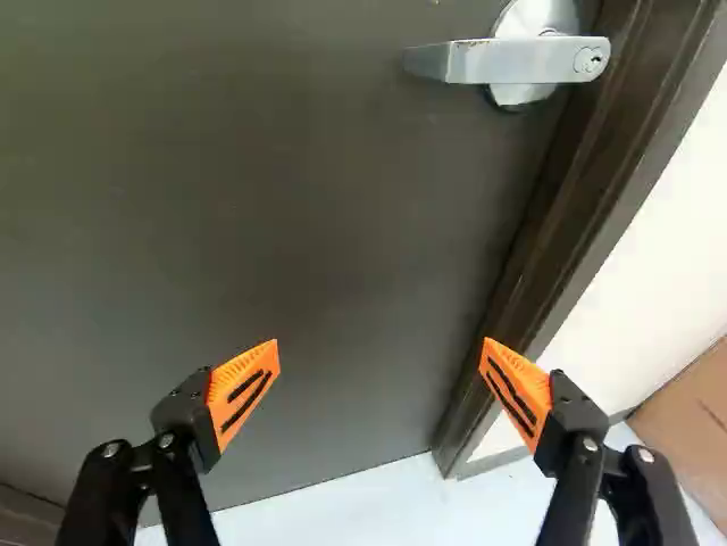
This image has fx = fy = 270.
Along its longest axis, the silver lever handle @ <539, 59> measures 142 mm.
From where the picture was taken, the silver lever handle @ <539, 59> is about 171 mm away.
